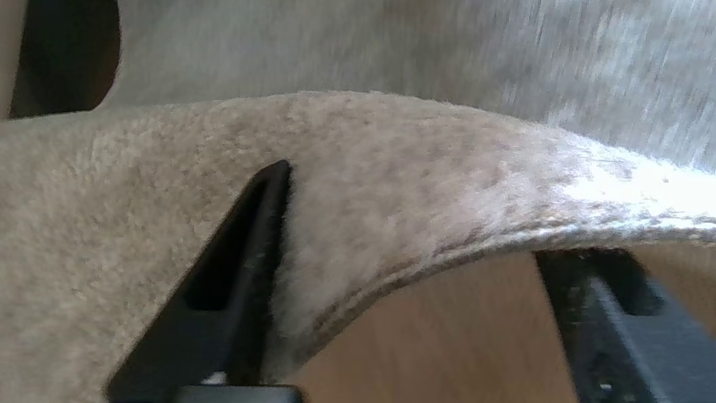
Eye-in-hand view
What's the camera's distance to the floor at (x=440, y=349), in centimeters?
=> It's 27.9 cm away.
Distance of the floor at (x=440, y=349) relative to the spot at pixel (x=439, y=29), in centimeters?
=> About 19.4 cm apart.
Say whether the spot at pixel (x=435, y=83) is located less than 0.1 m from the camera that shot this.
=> no
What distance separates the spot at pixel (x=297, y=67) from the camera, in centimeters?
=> Estimated at 29.3 cm.
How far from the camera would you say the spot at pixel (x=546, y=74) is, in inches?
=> Close to 7.9 in.
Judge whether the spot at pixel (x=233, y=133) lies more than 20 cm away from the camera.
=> no
